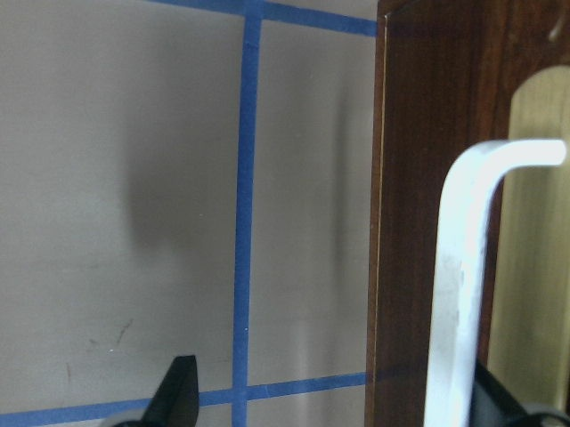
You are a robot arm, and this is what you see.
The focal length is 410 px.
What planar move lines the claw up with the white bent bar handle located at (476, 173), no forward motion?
46 millimetres right, then 73 millimetres up
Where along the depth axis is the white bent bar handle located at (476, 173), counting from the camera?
around 127 millimetres
